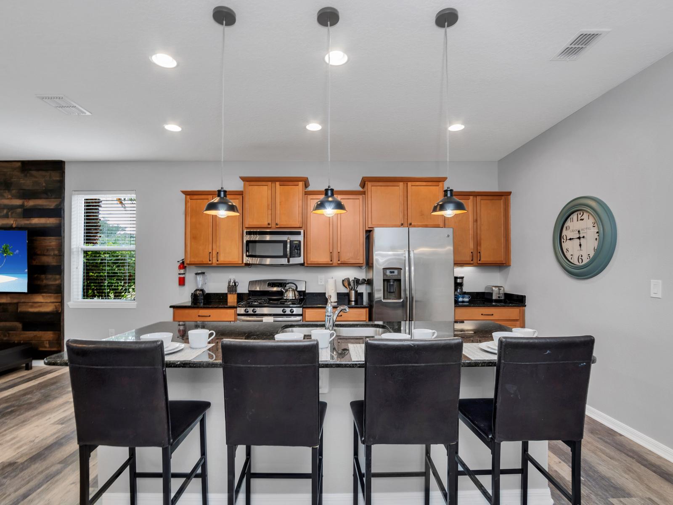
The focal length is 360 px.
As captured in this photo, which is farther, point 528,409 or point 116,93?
point 116,93

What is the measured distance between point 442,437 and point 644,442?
2192 millimetres

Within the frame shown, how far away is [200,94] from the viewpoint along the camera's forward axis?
2918 mm

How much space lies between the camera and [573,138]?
3350 mm

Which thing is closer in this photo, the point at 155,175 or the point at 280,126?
the point at 280,126

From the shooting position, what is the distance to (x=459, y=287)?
4.71m

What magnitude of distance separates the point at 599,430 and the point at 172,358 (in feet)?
10.6

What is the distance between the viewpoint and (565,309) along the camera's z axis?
3.47 meters

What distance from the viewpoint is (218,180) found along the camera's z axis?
477cm

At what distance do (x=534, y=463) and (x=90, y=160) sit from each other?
5.69 metres

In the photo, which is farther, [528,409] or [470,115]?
[470,115]

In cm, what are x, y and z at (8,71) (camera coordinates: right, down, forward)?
(-234, -129, 254)

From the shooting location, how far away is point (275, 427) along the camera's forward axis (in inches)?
57.7

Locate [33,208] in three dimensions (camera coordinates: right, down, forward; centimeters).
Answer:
(-405, -59, 476)

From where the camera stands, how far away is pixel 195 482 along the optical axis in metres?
1.93

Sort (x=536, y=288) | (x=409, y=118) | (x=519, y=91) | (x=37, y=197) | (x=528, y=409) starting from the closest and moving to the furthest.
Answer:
(x=528, y=409), (x=519, y=91), (x=409, y=118), (x=536, y=288), (x=37, y=197)

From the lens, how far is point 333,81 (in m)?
2.72

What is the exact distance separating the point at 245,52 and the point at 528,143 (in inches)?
131

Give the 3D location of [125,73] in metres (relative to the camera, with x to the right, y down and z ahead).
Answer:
(-1.53, -1.30, 2.58)

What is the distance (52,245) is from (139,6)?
414cm

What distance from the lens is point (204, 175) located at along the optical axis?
4.82m

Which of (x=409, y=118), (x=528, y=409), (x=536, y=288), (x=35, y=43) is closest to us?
(x=528, y=409)

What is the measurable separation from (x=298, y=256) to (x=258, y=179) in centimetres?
106
